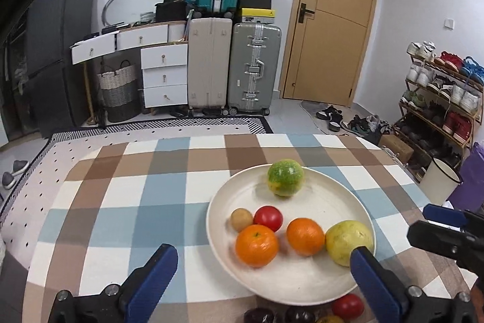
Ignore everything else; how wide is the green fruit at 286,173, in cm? About 5.7 cm.
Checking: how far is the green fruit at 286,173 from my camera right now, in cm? Its depth is about 31.5 cm.
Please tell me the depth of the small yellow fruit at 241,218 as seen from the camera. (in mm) The camera is 274 mm from the small yellow fruit at 241,218.
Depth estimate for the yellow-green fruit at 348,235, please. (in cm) Around 24.0 cm.
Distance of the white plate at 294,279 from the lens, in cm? Estimated at 24.7 cm.
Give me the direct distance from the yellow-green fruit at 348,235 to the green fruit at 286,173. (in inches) The distance is about 5.2 in.
